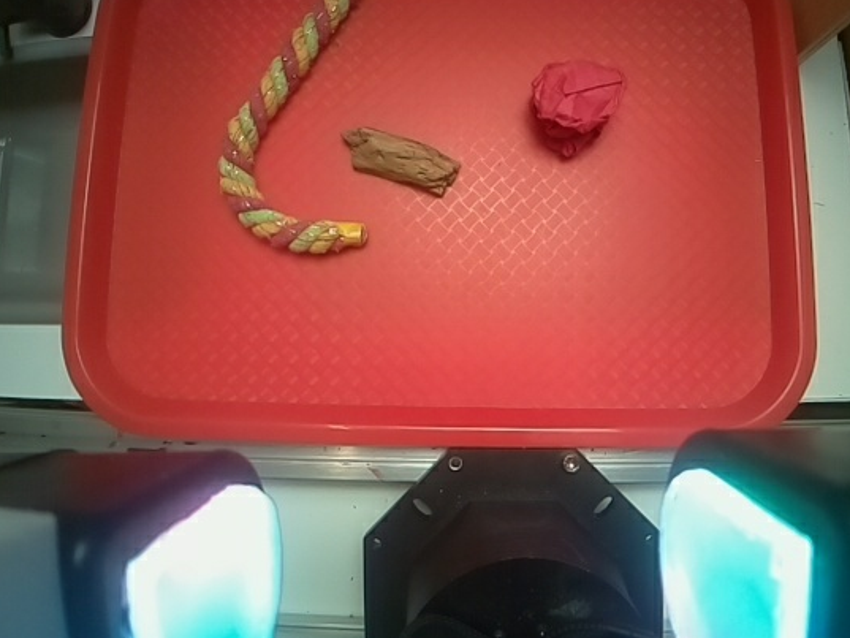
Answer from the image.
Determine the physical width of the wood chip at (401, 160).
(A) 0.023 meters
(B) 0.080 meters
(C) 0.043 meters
(A)
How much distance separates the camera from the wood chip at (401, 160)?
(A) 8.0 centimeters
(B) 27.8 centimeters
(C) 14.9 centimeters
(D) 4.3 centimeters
(B)
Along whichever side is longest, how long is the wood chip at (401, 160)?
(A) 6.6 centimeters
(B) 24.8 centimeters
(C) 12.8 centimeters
(A)
